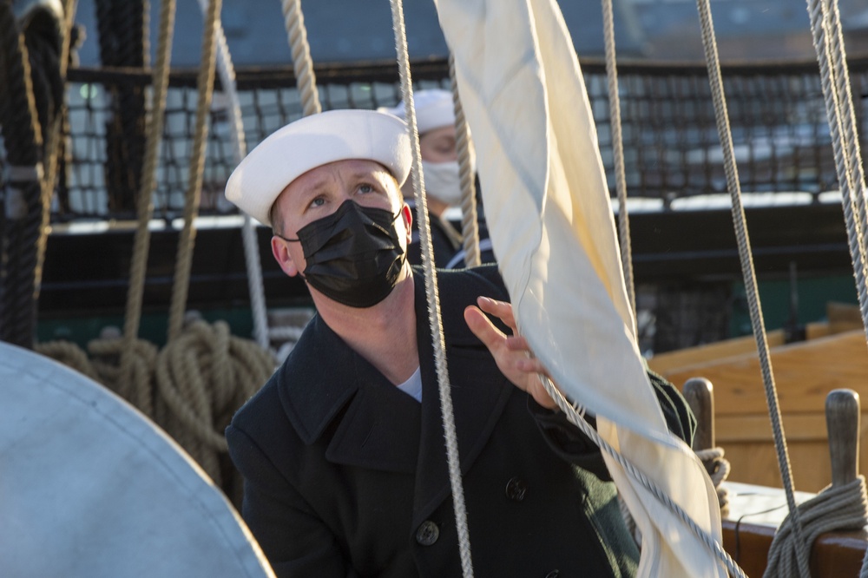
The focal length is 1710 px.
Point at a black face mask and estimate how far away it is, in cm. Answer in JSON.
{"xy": [352, 254], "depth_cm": 226.4}
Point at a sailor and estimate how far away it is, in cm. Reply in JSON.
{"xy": [437, 179], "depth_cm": 366.1}
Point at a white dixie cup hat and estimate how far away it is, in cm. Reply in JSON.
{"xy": [316, 153], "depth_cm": 231.9}
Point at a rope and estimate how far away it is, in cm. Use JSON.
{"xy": [464, 178], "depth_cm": 294.3}
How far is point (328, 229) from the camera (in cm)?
229.1
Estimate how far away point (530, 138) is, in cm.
189.5
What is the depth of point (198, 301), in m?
4.311
